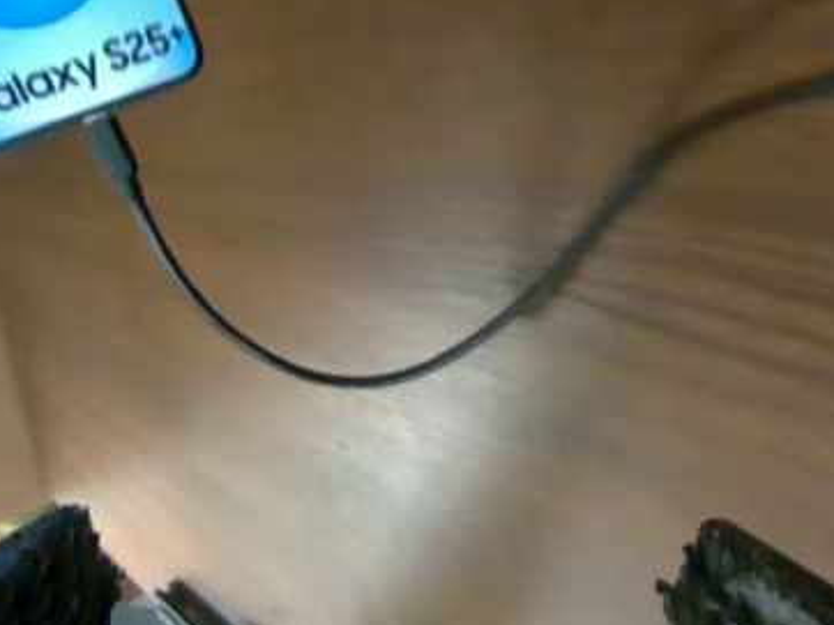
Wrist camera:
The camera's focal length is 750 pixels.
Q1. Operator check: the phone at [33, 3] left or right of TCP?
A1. left

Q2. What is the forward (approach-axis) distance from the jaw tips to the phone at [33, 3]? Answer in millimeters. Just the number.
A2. 142

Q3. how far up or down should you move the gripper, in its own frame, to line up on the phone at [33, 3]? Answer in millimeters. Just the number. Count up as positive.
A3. 55

